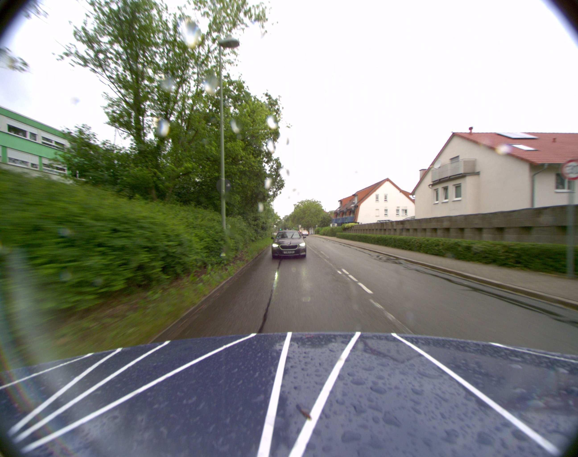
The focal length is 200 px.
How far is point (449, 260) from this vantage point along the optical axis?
9.44m

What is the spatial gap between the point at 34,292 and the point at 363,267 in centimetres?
866

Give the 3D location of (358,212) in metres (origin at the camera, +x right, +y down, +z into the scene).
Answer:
(13.14, -3.56, 38.98)

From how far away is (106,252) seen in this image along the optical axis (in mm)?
3381

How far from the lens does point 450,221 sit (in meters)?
10.8

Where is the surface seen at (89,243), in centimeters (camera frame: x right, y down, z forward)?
(-316, 20, 320)

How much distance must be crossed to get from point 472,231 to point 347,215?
35385 mm

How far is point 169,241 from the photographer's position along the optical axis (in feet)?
16.7

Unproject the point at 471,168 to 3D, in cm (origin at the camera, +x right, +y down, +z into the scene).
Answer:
(1501, -513, 1677)

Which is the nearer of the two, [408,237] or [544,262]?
[544,262]

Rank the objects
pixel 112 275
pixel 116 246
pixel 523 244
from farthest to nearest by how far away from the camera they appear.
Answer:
1. pixel 523 244
2. pixel 116 246
3. pixel 112 275

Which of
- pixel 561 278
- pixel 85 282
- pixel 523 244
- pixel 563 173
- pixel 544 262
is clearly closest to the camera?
pixel 85 282

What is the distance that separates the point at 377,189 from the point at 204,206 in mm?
35417

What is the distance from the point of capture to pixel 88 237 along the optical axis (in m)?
3.23

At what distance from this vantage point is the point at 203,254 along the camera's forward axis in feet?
23.5

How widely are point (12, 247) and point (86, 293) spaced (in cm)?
101

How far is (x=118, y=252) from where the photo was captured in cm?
350

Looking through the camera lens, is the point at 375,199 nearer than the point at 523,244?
No

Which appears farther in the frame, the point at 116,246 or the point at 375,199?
the point at 375,199

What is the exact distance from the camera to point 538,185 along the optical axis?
13.0 meters

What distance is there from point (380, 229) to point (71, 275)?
20.5 meters

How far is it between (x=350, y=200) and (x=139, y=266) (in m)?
49.4

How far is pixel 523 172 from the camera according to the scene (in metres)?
13.3
